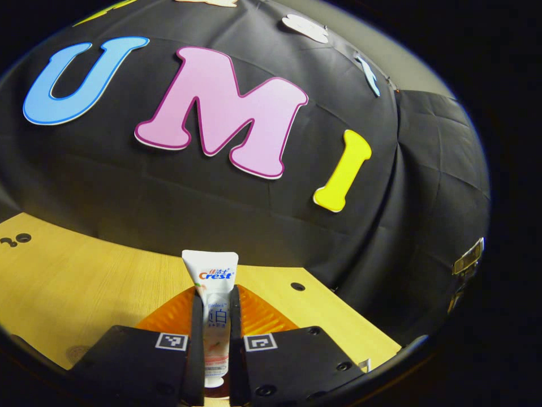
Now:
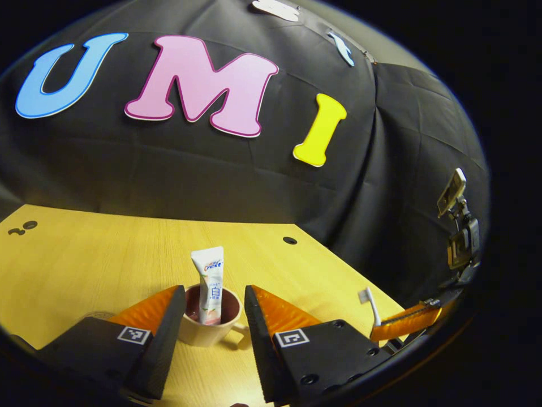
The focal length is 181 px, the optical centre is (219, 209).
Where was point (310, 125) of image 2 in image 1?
[334, 167]
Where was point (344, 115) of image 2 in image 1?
[368, 155]
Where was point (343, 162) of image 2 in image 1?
[360, 206]
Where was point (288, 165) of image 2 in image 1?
[306, 210]
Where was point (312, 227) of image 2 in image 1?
[320, 271]
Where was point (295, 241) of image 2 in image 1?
[303, 287]
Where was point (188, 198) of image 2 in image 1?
[195, 237]
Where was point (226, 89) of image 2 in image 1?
[251, 120]
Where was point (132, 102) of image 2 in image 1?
[144, 123]
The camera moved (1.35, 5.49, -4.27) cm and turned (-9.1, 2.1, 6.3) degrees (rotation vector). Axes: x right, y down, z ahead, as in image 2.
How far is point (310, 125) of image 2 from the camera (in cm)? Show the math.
Match in image 1: (334, 167)
Lens distortion: too large to triangulate
Depth ≈ 48.8 cm
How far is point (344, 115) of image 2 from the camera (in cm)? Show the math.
Match in image 1: (368, 155)
Lens distortion: too large to triangulate
Depth ≈ 47.4 cm
